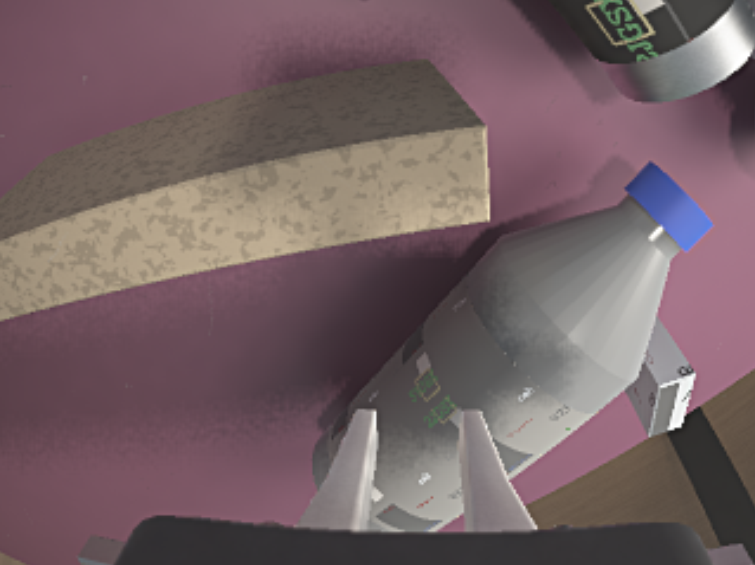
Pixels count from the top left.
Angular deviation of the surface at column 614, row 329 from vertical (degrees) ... 57
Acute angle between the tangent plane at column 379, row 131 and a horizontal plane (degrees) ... 89
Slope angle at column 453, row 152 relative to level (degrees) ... 0
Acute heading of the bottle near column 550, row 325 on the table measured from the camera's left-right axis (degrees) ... 56
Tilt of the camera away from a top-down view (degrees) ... 35
